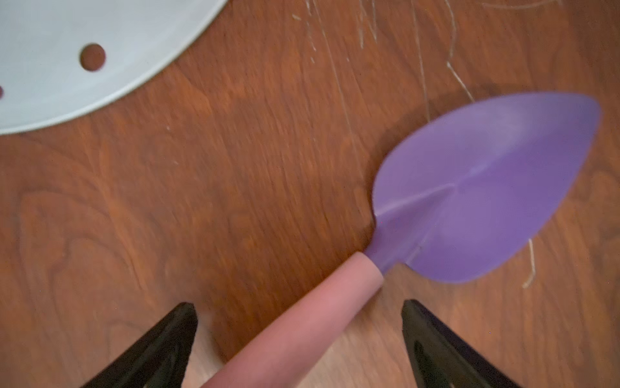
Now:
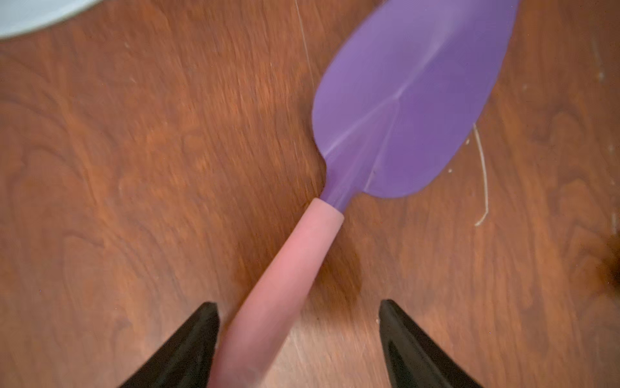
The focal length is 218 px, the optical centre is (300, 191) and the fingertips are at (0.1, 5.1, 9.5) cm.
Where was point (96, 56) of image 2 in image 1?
[137, 140]
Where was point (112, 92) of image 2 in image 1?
[155, 175]
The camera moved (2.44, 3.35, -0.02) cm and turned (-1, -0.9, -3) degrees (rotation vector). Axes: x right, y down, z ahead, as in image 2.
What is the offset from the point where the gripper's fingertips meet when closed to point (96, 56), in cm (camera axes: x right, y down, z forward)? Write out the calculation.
In image 1: (137, 140)
Lens distortion: small
Corrected for the turn = (137, 140) rotated by (1, 0.9, 3) degrees = (145, 128)
Shift in y = 128 − 56 = 72 px
Pixels from centre = 128 − 191 = -63 px
Depth = (focal length × move down − pixels from centre × move ahead) / shift = (218 × 3.35 − (-63) × (-0.02)) / 72 = (730.3 − 1.26) / 72 = 729.04 / 72 = 10.1 cm
Right of the camera ≈ -9.5 cm
Down from the camera ≈ -5.9 cm
Offset = (right, down, depth) − fingertips = (-9.5, -5.9, 10.1) − (0.1, 5.1, 9.5) = (-9.6, -11.0, 0.6) cm
Is that point where the fingertips would close? no
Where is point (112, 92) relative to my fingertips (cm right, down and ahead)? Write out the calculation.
In image 1: (155, 175)
Lens distortion: small
Corrected for the turn = (155, 175) rotated by (1, 0.9, 3) degrees = (161, 164)
Shift in y = 164 − 92 = 72 px
Pixels from centre = 164 − 191 = -27 px
Depth = (focal length × move down − pixels from centre × move ahead) / shift = (218 × 3.35 − (-27) × (-0.02)) / 72 = (730.3 − 0.54) / 72 = 729.76 / 72 = 10.1 cm
Right of the camera ≈ -8.8 cm
Down from the camera ≈ -4.3 cm
Offset = (right, down, depth) − fingertips = (-8.8, -4.3, 10.1) − (0.1, 5.1, 9.5) = (-8.9, -9.4, 0.6) cm
Is that point where the fingertips would close? no
